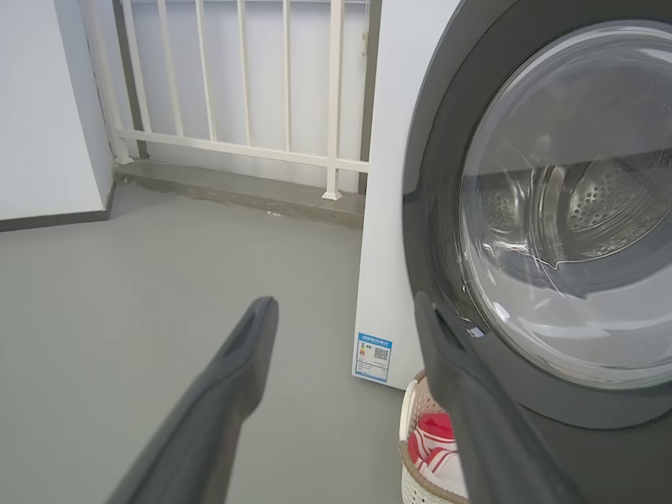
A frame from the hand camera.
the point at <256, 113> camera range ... 134 cm
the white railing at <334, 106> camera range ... 117 cm
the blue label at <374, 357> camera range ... 65 cm
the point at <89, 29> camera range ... 133 cm
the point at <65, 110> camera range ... 116 cm
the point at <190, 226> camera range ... 132 cm
